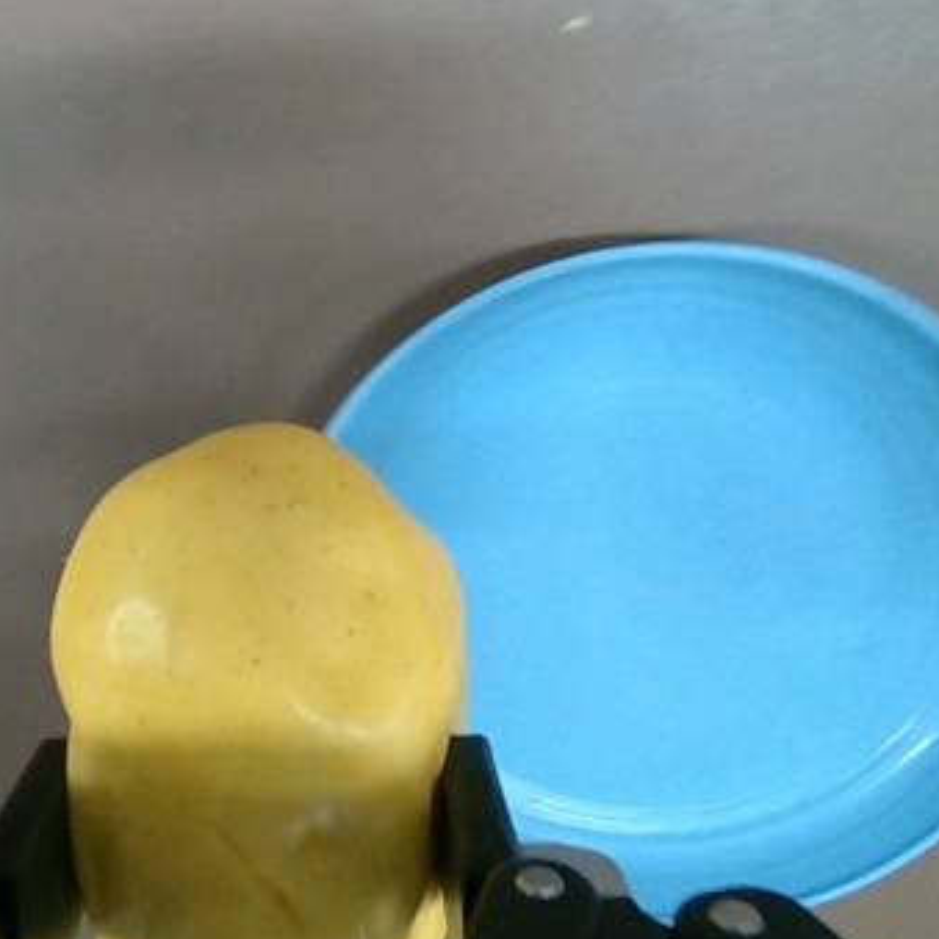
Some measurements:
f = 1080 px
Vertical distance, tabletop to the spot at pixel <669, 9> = 0.0 cm
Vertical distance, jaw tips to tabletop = 14.4 cm
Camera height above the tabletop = 27.9 cm
